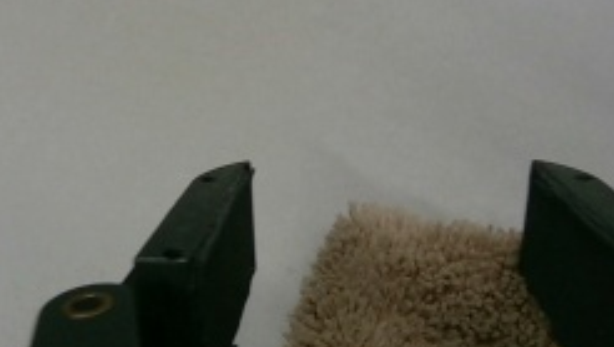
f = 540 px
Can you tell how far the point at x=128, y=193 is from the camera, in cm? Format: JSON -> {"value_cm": 15}
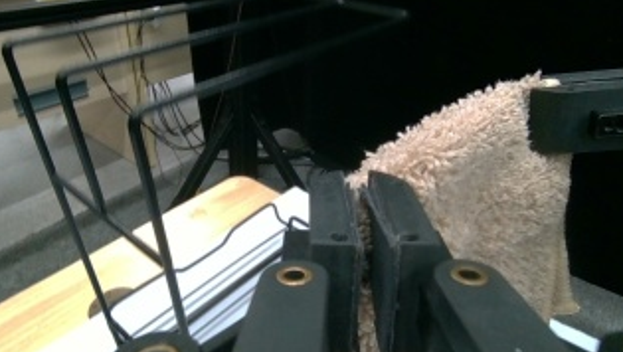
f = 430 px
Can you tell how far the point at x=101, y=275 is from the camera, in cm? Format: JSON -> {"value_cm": 44}
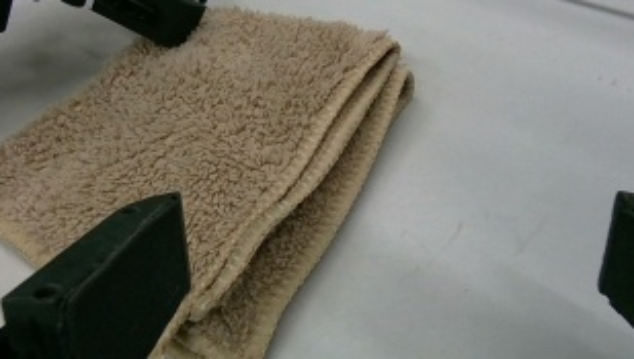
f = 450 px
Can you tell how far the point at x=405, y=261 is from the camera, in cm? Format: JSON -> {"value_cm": 13}
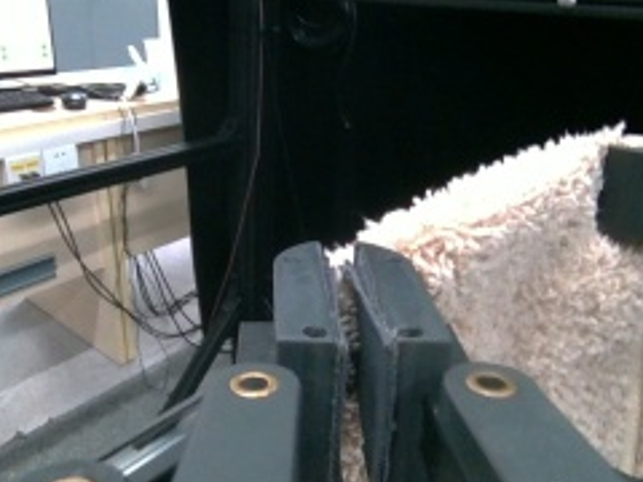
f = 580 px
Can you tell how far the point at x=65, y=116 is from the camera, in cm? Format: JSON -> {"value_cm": 132}
